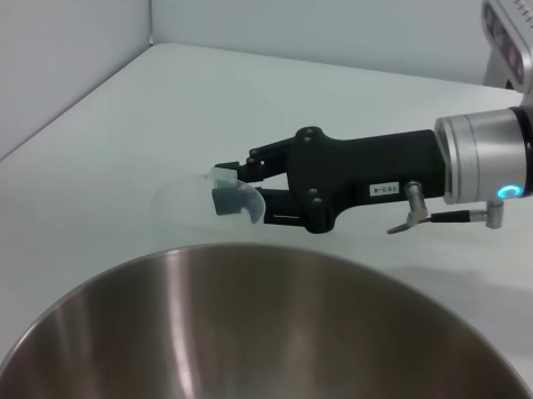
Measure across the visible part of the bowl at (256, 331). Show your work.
True span ≈ 21.5 cm
Edges: (6, 357), (502, 357)
Span in the image = 502 - 6 = 496 px
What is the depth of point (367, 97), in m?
0.72
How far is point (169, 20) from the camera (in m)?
0.85
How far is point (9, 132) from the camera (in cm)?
62.0
